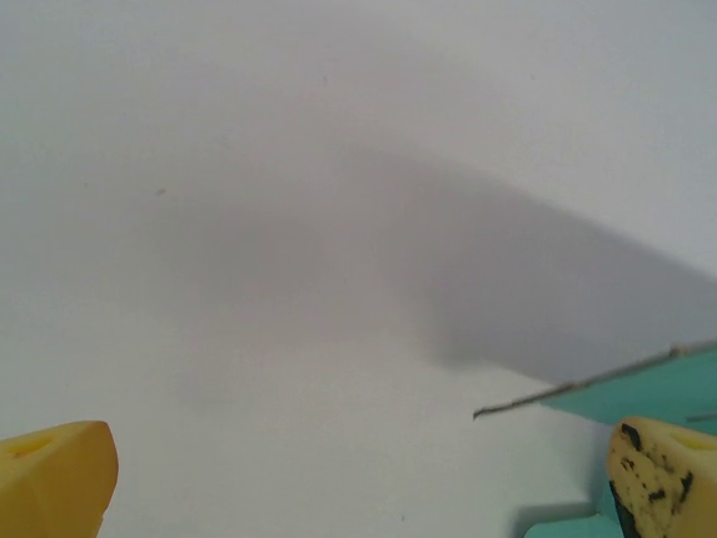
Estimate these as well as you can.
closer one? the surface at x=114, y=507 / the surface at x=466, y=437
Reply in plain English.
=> The surface at x=114, y=507 is closer.
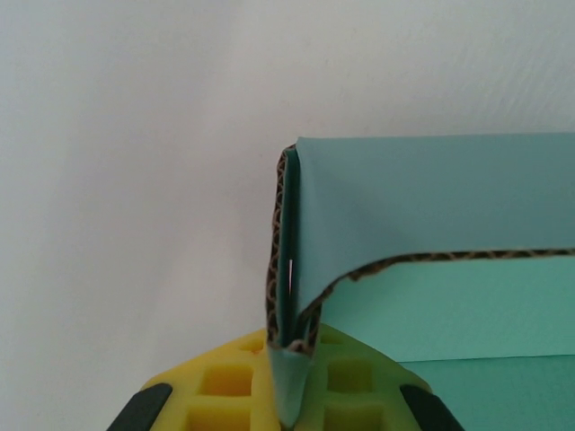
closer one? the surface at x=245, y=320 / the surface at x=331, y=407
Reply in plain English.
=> The surface at x=331, y=407 is closer.
